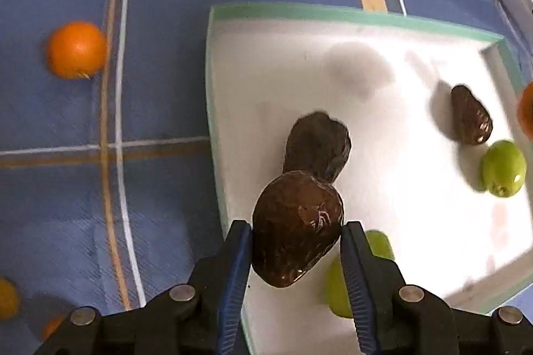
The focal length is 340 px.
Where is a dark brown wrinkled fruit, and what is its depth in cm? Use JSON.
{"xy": [300, 211], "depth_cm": 11.1}
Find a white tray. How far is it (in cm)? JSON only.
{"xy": [382, 73], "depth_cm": 25.3}
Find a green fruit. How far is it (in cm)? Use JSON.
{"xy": [504, 164], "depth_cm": 22.3}
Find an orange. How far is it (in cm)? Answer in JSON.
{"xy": [78, 46], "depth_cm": 16.0}
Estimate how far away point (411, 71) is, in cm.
26.3
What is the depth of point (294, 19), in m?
0.223
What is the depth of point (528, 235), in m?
0.253
